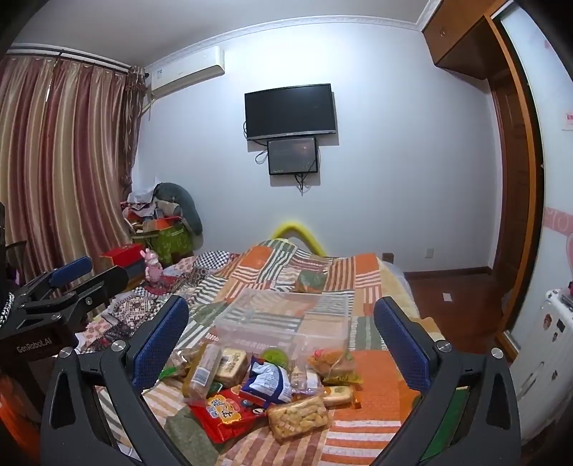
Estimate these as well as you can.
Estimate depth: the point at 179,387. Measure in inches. roughly 12.1in
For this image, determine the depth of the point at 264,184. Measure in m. roughly 1.832m
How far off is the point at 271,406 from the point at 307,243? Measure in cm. roughly 166.6cm
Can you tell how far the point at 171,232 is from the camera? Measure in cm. roughly 175.7cm
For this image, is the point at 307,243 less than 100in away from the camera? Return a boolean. true
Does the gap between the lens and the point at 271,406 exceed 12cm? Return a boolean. true
